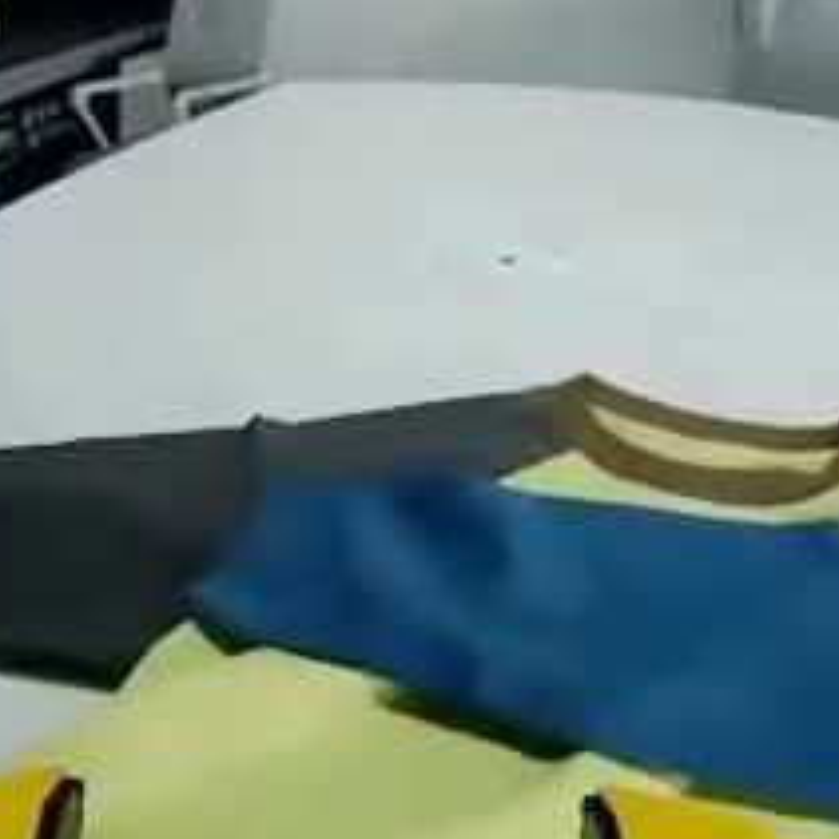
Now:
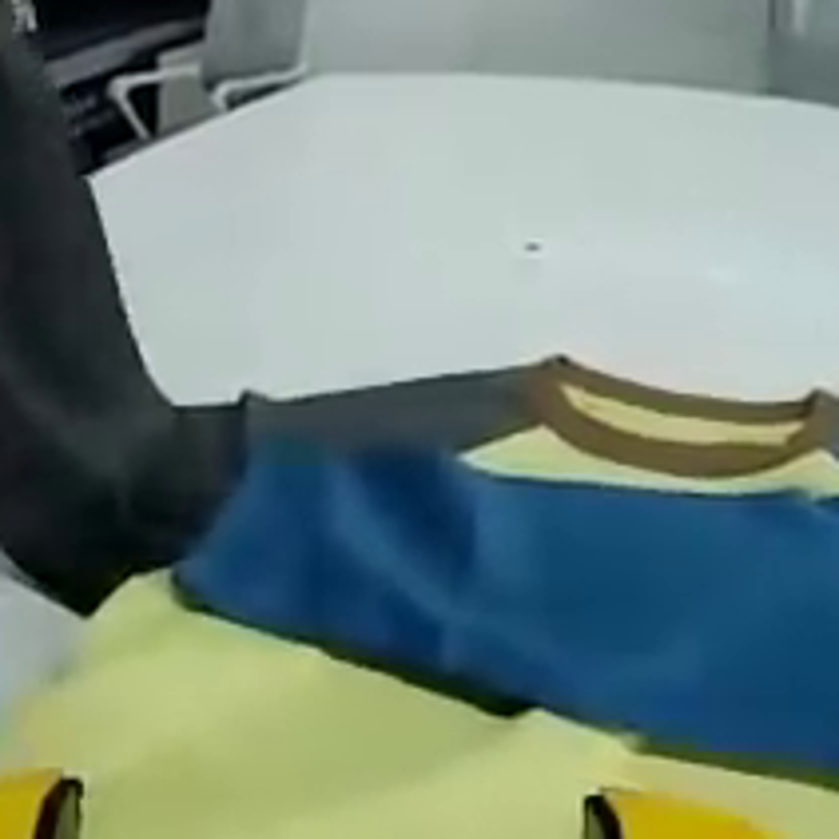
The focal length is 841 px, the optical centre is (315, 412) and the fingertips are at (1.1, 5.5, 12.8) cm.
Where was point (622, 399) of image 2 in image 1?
[654, 423]
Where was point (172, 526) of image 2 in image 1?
[186, 551]
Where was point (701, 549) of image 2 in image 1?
[743, 580]
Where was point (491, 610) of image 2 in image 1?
[530, 642]
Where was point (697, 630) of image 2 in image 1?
[741, 665]
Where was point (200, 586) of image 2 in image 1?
[221, 612]
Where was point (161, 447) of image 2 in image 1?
[168, 470]
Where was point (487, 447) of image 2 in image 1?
[519, 472]
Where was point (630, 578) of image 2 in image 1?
[672, 609]
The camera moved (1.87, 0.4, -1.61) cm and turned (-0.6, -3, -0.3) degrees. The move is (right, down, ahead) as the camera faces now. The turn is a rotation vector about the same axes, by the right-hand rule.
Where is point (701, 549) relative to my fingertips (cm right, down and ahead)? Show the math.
In image 1: (743, 580)
Lens distortion: too large to triangulate
Depth by eye ≈ 26.0 cm
Right of the camera ≈ 13.0 cm
Down from the camera ≈ 4.6 cm
From the fingertips = (right, down, depth) − fingertips = (13.0, 4.6, 26.0) − (1.1, 5.5, 12.8) = (11.9, -0.9, 13.2) cm
If I closed now, would that point be between the fingertips? no
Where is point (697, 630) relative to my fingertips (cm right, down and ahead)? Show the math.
In image 1: (741, 665)
Lens distortion: too large to triangulate
Depth by eye ≈ 23.0 cm
Right of the camera ≈ 11.6 cm
Down from the camera ≈ 6.6 cm
From the fingertips = (right, down, depth) − fingertips = (11.6, 6.6, 23.0) − (1.1, 5.5, 12.8) = (10.5, 1.1, 10.2) cm
If I closed now, would that point be between the fingertips? no
